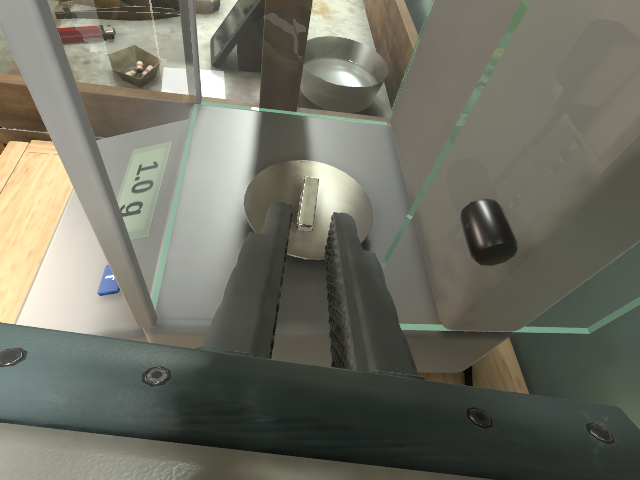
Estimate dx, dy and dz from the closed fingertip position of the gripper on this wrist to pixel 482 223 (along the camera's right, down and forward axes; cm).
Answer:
(6.3, 0.0, -6.9)

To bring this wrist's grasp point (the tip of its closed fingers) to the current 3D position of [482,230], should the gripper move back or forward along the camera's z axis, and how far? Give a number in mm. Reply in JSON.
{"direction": "back", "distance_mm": 70}

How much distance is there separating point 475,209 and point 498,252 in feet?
0.06

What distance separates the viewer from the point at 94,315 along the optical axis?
0.799 ft

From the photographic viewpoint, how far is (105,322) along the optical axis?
0.24 meters

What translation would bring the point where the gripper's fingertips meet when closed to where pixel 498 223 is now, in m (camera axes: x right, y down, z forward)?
(0.067, 0.000, -0.070)

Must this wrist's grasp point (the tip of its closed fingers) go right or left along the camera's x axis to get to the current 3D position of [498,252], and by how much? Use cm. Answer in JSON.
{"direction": "right", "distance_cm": 6.7}

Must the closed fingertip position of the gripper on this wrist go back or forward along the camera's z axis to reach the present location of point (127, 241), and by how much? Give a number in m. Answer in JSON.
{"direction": "back", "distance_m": 0.050}

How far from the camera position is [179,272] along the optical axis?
0.787ft

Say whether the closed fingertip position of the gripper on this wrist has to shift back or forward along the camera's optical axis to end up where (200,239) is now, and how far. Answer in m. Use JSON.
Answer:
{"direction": "forward", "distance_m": 0.048}

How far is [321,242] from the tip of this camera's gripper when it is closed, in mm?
44

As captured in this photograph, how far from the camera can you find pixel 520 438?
2.78 inches

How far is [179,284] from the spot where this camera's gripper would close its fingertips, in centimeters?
8.8

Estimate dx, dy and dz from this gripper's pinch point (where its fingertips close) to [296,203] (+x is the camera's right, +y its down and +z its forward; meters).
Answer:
(-0.010, -0.019, 0.059)

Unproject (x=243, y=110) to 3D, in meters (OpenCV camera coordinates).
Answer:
(-0.066, -0.111, 0.342)

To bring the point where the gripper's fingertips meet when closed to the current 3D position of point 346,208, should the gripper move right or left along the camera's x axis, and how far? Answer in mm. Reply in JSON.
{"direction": "right", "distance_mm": 24}

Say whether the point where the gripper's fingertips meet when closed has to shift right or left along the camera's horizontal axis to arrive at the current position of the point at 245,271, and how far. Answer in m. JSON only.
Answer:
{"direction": "left", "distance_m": 0.018}

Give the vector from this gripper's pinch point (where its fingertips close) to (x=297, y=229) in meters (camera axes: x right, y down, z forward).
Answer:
(-0.009, -0.001, 0.045)
